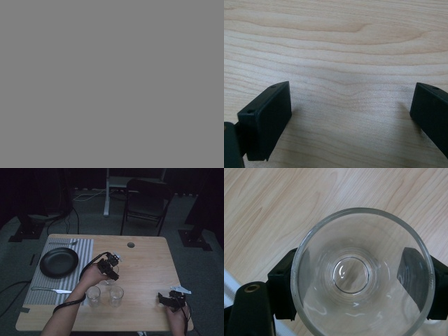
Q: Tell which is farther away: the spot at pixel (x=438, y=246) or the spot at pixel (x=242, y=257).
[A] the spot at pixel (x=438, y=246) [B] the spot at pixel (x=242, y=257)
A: B
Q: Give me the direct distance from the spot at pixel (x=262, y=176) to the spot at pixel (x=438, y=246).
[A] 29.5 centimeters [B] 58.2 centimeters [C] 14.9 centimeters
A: A
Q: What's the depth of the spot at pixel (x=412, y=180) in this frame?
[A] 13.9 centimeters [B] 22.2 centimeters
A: B
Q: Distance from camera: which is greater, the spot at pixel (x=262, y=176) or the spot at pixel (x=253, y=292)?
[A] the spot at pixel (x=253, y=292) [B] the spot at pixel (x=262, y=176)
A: B
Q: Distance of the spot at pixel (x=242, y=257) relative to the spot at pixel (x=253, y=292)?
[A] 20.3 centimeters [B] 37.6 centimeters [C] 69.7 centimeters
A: A
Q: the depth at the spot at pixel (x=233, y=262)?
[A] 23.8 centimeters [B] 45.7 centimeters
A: A
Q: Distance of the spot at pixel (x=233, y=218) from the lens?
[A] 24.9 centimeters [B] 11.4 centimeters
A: A
